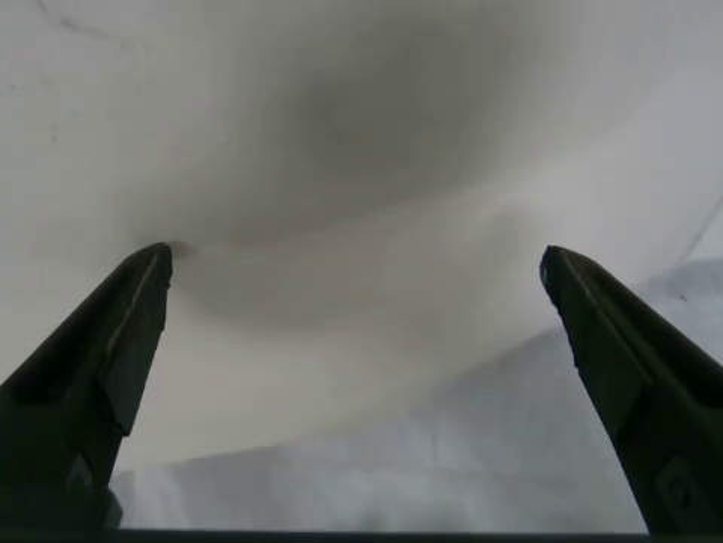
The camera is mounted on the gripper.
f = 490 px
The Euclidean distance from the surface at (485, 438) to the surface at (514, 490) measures 6.8 cm.
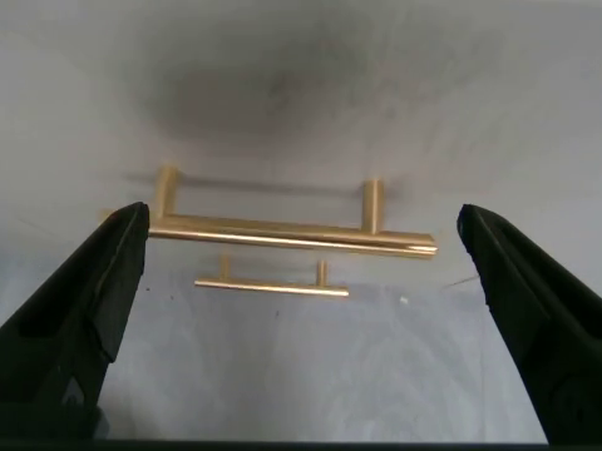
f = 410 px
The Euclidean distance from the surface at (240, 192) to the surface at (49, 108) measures 10.6 cm.
